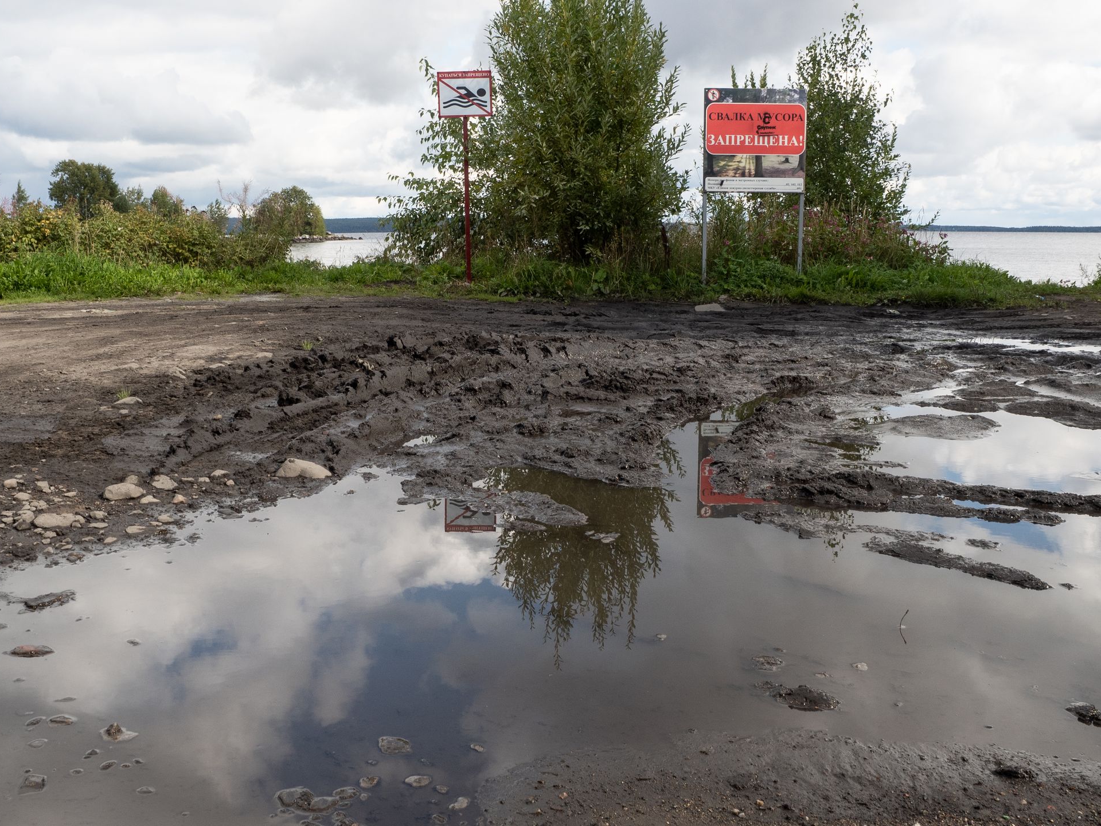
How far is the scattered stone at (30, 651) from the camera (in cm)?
297.7
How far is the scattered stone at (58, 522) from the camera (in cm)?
408.2
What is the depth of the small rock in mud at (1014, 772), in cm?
233.6
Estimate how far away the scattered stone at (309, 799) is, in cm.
222.1
